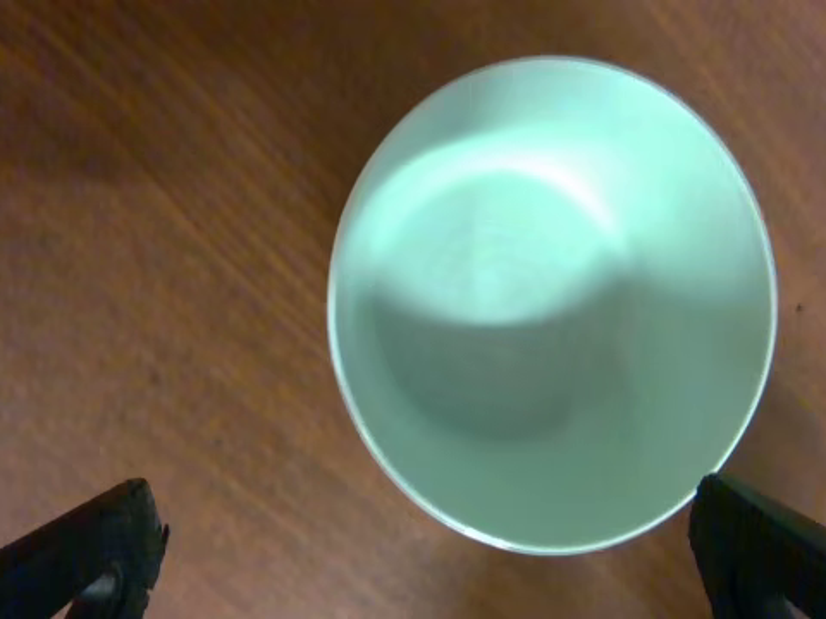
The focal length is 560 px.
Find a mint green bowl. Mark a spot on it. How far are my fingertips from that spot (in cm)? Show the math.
Where the fingertips would meet: at (427, 508), depth ≈ 9.5 cm
Mint green bowl: at (554, 289), depth ≈ 18.8 cm
Ahead = object depth - fingertip depth = 18.8 - 9.5 = 9.3 cm
Right of the fingertips ≈ 4.2 cm
Down from the fingertips ≈ -4.1 cm
Distance = sqrt(ahead^2 + right^2 + down^2) = sqrt(9.3^2 + 4.2^2 + (-4.1)^2) = 11.0 cm
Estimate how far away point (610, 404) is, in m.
0.184
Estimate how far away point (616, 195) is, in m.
0.181
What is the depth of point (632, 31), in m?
0.200
